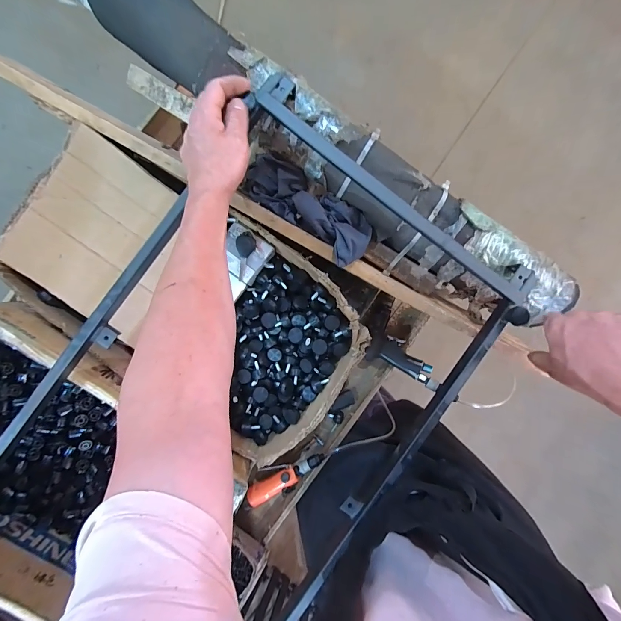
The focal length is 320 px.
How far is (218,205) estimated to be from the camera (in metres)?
0.389

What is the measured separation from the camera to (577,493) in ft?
4.522

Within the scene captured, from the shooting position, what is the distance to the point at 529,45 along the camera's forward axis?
4.691 ft

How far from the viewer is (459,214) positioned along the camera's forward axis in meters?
0.508

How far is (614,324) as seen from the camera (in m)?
0.357

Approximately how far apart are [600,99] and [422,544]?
1.940 m

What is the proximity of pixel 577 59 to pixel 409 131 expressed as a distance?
2.334ft

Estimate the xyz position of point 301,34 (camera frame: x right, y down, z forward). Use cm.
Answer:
(-3.5, -109.1, 128.3)

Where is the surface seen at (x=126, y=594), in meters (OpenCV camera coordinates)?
(-0.105, 0.162, 0.186)

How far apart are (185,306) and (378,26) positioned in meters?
1.578

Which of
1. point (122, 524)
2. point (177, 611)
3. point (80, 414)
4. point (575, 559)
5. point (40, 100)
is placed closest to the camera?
point (177, 611)

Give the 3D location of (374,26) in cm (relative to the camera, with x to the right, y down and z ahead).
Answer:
(25.9, -115.3, 131.7)

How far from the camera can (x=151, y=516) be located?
215mm

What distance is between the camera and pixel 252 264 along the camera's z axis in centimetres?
56.9

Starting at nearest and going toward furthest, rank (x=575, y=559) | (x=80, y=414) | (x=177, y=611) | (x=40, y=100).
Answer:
(x=177, y=611) → (x=40, y=100) → (x=80, y=414) → (x=575, y=559)

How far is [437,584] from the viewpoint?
0.288 metres

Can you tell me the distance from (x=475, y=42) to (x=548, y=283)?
157.7cm

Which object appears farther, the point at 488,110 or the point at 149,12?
the point at 488,110

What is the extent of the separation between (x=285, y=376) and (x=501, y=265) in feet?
1.362

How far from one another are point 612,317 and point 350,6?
151.8 cm

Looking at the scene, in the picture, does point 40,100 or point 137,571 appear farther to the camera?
point 40,100

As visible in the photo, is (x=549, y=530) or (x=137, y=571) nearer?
(x=137, y=571)

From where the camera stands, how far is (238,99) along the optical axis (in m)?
0.409
